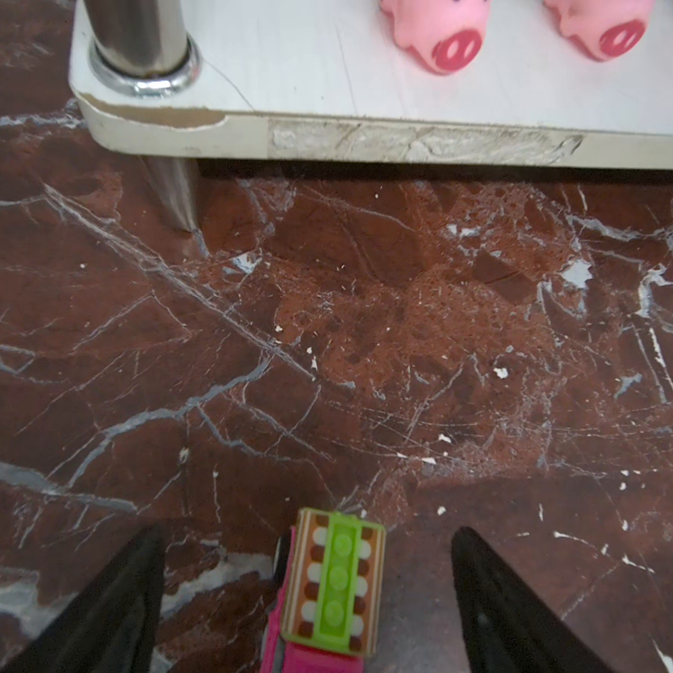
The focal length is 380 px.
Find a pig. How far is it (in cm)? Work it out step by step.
Location: (440, 29)
Endpoints: (393, 37), (484, 37)
Apparent size = 484 - 393 = 91 px
Physical size ≈ 3.0 cm
Distance from the camera = focal length * physical size / apparent size = 380 * 3.0 / 91 = 12.5 cm
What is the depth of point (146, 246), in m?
0.163
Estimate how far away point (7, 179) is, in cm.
16.3
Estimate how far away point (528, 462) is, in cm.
15.8
